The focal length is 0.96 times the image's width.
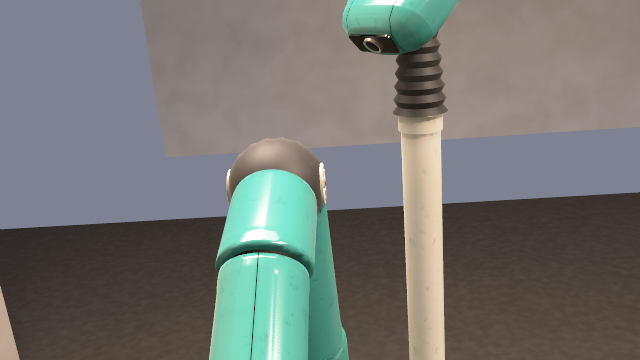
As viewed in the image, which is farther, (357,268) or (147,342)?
(357,268)

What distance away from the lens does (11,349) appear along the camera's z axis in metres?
2.809

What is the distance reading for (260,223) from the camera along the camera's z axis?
533mm

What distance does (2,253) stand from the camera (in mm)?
4194

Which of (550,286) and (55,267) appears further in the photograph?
(55,267)

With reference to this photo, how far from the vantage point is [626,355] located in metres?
2.578

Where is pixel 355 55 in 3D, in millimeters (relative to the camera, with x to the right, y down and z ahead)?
(343, -1204, 5942)

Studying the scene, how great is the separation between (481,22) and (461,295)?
11.321 ft

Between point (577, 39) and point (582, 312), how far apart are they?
3.686 metres

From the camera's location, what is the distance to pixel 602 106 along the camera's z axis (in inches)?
235.97

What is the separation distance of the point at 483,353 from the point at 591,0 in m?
4.276

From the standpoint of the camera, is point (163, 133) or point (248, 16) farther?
point (163, 133)

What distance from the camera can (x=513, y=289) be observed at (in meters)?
3.181

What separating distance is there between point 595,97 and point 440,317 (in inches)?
227.00

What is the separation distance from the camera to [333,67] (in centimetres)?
598.6

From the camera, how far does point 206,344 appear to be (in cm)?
291.0

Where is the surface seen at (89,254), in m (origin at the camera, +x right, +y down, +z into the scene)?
(-1.523, 0.492, 4.059)

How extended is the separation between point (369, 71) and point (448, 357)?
379.1 cm

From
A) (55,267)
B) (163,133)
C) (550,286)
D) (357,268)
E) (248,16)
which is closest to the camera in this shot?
(550,286)

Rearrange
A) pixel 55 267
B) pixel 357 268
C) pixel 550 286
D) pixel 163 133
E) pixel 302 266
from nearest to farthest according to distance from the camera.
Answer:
pixel 302 266 → pixel 550 286 → pixel 357 268 → pixel 55 267 → pixel 163 133

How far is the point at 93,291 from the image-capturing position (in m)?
3.536

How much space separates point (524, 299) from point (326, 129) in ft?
11.253

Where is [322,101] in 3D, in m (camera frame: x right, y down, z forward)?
(0.025, -0.778, 6.093)
